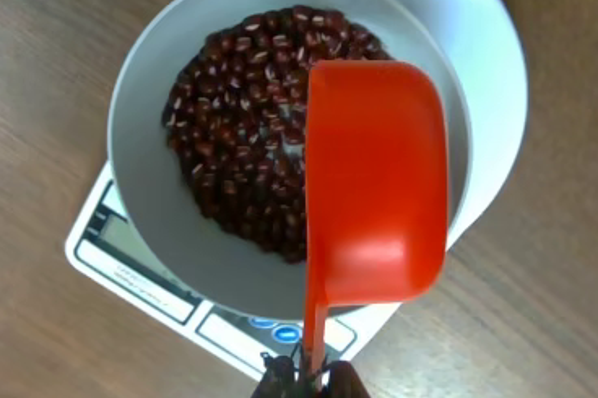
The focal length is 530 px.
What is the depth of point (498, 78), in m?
0.204
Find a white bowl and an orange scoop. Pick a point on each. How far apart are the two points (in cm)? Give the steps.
White bowl: pixel (244, 276), depth ≈ 19.9 cm
Orange scoop: pixel (377, 143), depth ≈ 9.4 cm
Difference in the image plane ≈ 5.6 cm
Depth difference = 19.9 - 9.4 = 10.5 cm
Straight-line distance = sqrt(difference in the image plane^2 + depth difference^2) = sqrt(5.6^2 + 10.5^2) = 11.9 cm
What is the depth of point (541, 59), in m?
0.238
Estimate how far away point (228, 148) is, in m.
0.206
